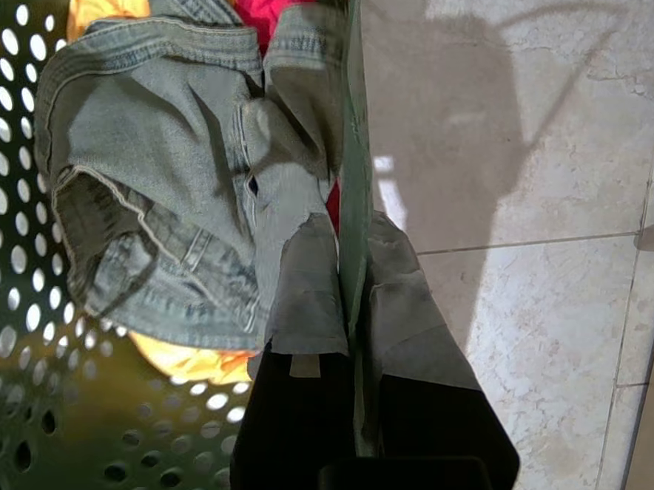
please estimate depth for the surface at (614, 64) 47.6 cm.
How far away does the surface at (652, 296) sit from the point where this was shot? 56.8 cm.
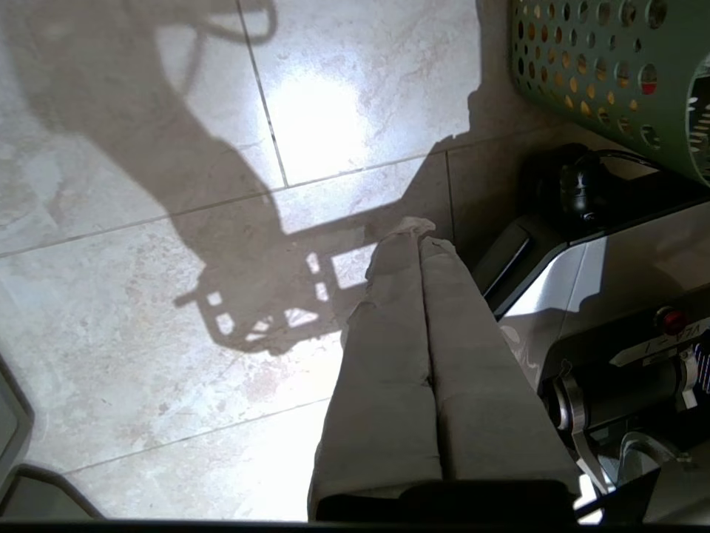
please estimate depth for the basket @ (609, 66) 38.1 cm.
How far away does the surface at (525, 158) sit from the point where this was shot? 68.2 cm.
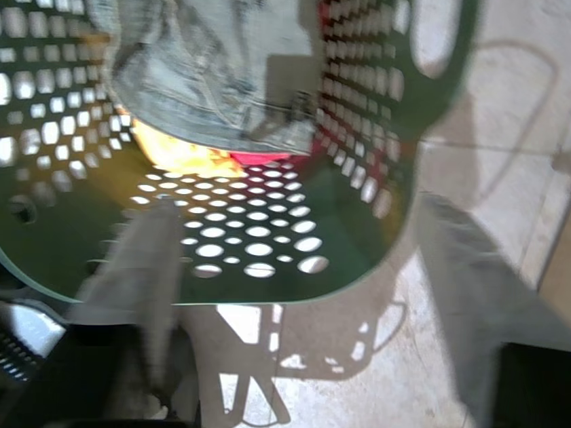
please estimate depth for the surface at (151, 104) 44.2 cm.
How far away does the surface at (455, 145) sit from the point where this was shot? 59.4 cm.
